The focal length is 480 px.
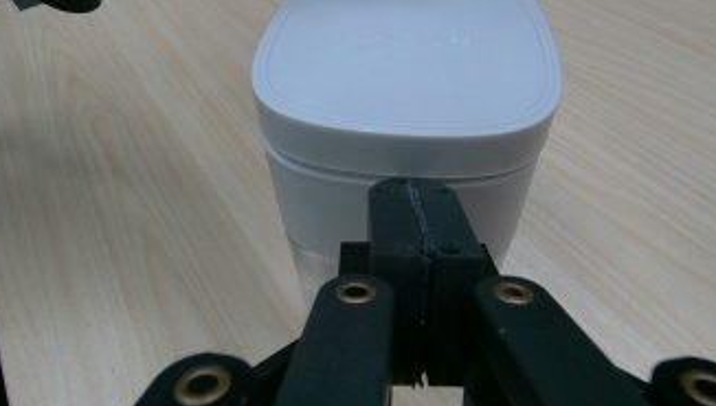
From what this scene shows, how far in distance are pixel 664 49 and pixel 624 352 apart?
226mm

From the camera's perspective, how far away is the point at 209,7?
0.36m

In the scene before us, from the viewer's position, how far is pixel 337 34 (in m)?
0.10

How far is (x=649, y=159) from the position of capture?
0.813 ft

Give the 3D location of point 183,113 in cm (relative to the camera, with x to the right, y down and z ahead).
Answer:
(-10.4, -5.4, 28.5)

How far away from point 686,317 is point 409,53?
0.17 meters

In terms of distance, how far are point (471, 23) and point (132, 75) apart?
271 mm

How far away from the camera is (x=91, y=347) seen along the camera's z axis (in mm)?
195

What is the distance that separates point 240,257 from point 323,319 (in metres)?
0.16

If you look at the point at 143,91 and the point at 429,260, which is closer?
the point at 429,260

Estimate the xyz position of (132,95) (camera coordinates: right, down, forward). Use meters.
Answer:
(-0.141, -0.068, 0.298)

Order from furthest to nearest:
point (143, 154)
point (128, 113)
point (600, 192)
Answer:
point (128, 113), point (143, 154), point (600, 192)

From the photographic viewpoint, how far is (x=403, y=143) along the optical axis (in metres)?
0.09

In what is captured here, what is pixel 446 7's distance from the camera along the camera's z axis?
113 millimetres

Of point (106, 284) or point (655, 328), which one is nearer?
point (655, 328)

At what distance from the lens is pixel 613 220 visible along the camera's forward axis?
22.4 cm

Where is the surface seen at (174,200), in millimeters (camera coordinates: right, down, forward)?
(-93, -1, 242)

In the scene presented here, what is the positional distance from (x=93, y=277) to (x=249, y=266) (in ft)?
0.23

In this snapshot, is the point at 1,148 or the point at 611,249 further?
the point at 1,148

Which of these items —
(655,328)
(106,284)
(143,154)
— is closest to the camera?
(655,328)

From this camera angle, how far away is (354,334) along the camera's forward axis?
0.06 m

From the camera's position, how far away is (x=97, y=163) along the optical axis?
26.1 cm

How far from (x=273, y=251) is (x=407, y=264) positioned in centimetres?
15.3
